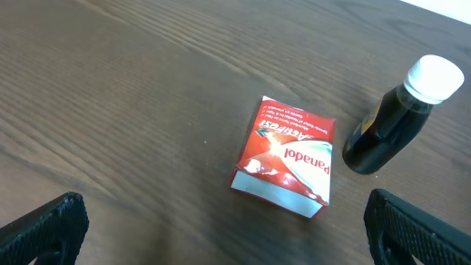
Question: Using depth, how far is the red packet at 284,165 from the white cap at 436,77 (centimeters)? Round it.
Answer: 12 centimeters.

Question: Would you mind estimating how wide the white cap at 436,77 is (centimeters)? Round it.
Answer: 3 centimeters.

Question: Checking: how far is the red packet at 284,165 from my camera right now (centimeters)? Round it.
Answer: 22 centimeters.

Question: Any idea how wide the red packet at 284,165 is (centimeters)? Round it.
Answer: 7 centimeters.

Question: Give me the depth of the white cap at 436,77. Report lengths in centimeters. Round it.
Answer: 20 centimeters.

